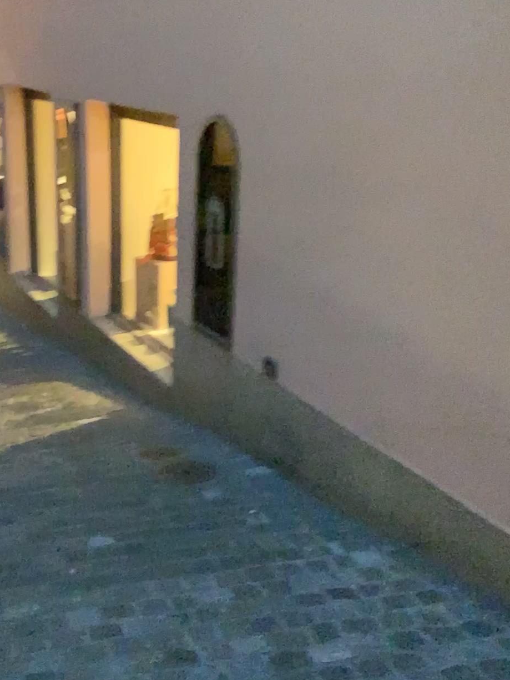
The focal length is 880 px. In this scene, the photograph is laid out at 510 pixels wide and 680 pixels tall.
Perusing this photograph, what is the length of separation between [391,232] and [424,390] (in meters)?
0.56

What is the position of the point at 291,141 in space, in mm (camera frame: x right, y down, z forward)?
(149, -818, 3608)

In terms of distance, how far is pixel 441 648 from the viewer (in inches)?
95.7

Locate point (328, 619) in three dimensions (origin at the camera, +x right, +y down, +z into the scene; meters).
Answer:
(0.21, 0.81, 2.58)

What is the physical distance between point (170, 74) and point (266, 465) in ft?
7.20

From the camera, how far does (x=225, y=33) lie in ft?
13.3

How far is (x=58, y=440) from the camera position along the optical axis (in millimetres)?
4302

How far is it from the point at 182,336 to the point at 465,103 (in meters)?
2.50

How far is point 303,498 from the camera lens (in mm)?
3560

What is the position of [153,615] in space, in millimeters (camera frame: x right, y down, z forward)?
(-299, 814, 2624)

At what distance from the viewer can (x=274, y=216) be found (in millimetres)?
3812

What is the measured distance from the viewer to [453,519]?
116 inches

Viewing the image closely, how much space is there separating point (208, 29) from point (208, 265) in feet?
3.81

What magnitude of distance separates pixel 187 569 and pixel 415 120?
166 centimetres

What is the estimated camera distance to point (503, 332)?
2.65 meters

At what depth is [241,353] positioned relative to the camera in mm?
4275

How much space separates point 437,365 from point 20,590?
60.1 inches

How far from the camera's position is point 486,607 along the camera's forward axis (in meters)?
2.66
